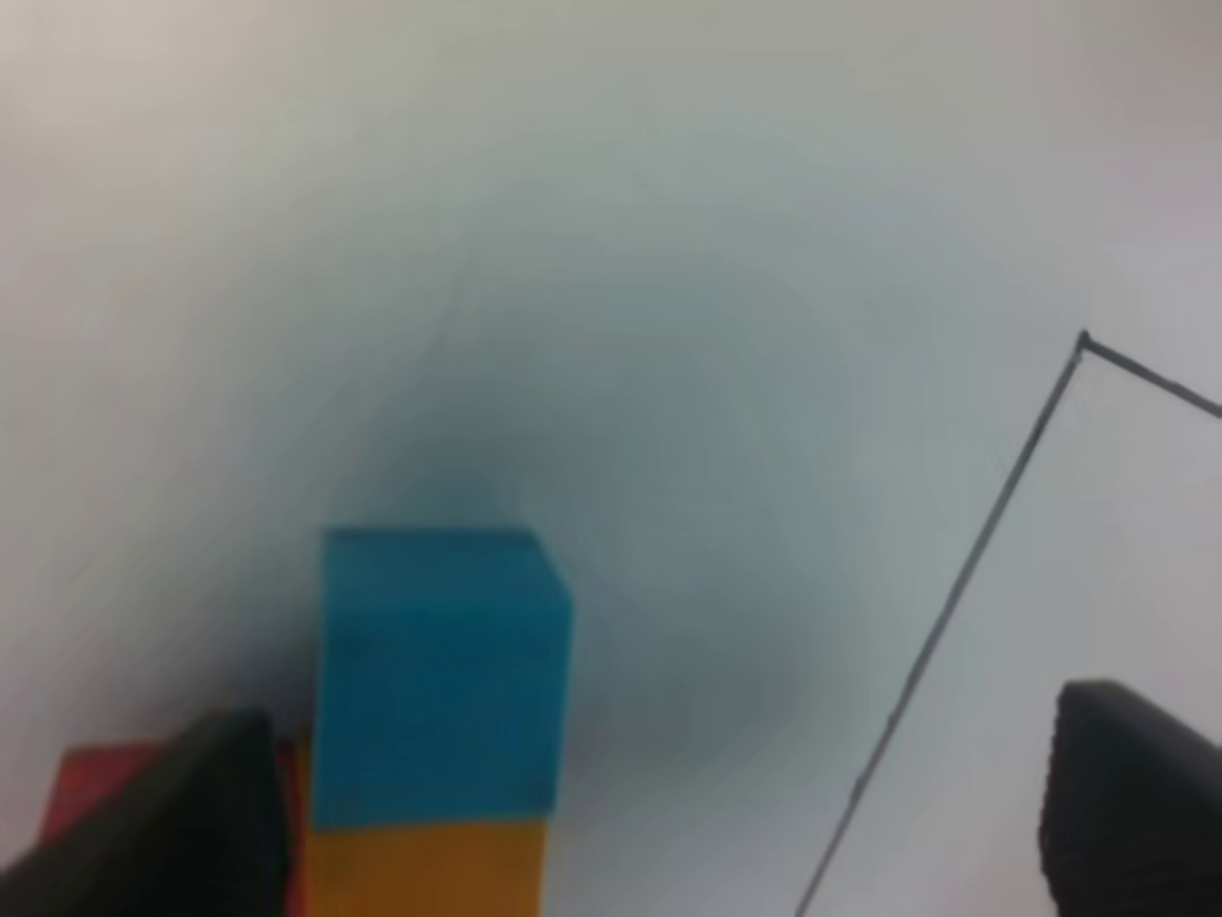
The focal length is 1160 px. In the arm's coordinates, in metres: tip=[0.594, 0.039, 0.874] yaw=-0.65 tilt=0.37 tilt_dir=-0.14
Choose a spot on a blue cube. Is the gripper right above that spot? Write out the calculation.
Blue cube: pixel (438, 671)
Spot straight below the gripper: (449, 529)
Error right in the image ≈ -0.009 m
Error up in the image ≈ -0.013 m
Image right, in the arm's axes = (cos(yaw), sin(yaw)) = (cos(-0.65), sin(-0.65)) = (0.796, -0.605)
Image up, in the arm's axes = (-sin(yaw), cos(yaw)) = (0.605, 0.796)
Move = error right × image right + error up × image up = -0.009 × (0.796, -0.605) + (-0.013) × (0.605, 0.796) = (-0.015, -0.005) m
Goal = tip + move = (0.594, 0.039) + (-0.015, -0.005) = (0.579, 0.034) m
Distance to move = √((-0.015)² + (-0.005)²) = 0.016 m
Lined up (within 0.02 m)? 0.016 < 0.02, so yes
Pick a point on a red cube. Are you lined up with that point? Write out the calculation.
Red cube: pixel (84, 784)
Spot straight below the gripper: (449, 529)
Error right in the image ≈ -0.060 m
Error up in the image ≈ -0.040 m
Image right, in the arm's axes = (cos(yaw), sin(yaw)) = (cos(-0.65), sin(-0.65)) = (0.796, -0.605)
Image up, in the arm's axes = (-sin(yaw), cos(yaw)) = (0.605, 0.796)
Move = error right × image right + error up × image up = -0.060 × (0.796, -0.605) + (-0.040) × (0.605, 0.796) = (-0.072, 0.004) m
Goal = tip + move = (0.594, 0.039) + (-0.072, 0.004) = (0.522, 0.043) m
Distance to move = √((-0.072)² + 0.004²) = 0.072 m
Lined up (within 0.02 m)? 0.072 ≥ 0.02, so no
